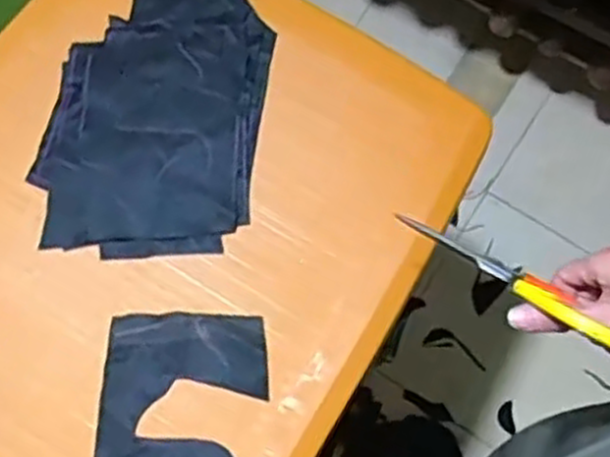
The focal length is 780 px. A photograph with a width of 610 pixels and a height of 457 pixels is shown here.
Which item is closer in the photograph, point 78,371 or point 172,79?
point 78,371

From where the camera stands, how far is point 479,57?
163.5cm

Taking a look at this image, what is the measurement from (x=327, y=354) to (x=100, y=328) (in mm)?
205

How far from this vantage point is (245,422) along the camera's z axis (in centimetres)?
67.5

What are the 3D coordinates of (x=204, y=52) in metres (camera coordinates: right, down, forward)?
(-0.099, -0.174, 0.774)

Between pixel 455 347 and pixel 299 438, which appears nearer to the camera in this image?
pixel 299 438

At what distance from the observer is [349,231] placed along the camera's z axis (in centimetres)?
73.7

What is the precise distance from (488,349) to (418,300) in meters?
0.153

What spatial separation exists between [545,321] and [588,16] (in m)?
0.749

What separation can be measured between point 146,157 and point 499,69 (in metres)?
1.072

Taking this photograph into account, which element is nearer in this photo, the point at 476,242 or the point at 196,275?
the point at 196,275

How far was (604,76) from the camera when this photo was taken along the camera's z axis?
4.477ft

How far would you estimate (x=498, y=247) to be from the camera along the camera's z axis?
1495 millimetres

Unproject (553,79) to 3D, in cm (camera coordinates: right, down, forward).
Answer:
(50.7, -30.4, 159.9)

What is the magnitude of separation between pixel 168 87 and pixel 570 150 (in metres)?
1.044

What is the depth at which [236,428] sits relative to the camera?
67.3 cm

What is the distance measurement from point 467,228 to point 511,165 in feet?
0.564

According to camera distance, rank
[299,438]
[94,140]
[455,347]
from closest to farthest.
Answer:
[299,438] → [94,140] → [455,347]

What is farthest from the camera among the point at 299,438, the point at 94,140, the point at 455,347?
the point at 455,347

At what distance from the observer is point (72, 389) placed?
68.6cm

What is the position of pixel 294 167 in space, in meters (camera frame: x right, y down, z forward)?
(-0.010, -0.058, 0.749)

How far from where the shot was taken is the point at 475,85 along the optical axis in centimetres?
166.6

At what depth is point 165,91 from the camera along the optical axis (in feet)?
2.491
